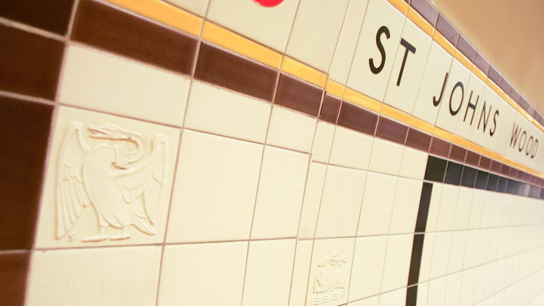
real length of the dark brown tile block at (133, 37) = 6 inches.
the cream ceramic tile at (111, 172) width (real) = 7 inches.
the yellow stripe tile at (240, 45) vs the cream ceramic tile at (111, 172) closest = The cream ceramic tile.
